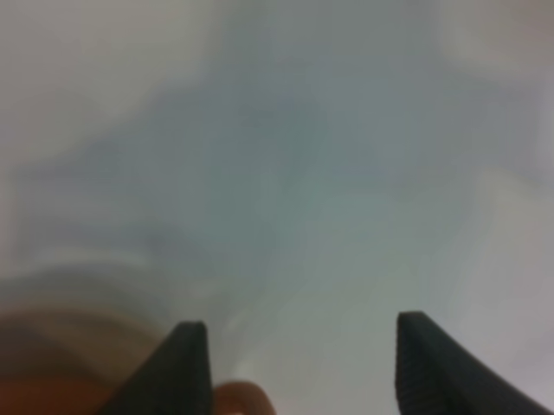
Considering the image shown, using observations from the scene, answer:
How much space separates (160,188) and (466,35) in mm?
137

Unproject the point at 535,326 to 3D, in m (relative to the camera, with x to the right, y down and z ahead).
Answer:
(0.114, 0.050, 0.230)

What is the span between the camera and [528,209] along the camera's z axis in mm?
227

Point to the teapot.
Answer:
(238, 401)

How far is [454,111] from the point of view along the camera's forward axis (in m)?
0.213

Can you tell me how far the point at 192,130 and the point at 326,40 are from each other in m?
0.061

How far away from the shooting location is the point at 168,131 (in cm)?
17.6

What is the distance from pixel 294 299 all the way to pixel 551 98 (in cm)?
14.3

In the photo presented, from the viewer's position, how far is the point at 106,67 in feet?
0.555

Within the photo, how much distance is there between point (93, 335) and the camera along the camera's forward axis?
0.176m

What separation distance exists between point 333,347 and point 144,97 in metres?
0.114

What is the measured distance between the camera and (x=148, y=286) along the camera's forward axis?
17.9cm

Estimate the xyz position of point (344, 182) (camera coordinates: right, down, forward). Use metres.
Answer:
(0.027, -0.011, 0.200)

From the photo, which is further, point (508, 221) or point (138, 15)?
point (508, 221)

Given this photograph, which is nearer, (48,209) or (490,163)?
(48,209)

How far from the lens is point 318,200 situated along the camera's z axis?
0.647ft

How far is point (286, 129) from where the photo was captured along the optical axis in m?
0.190
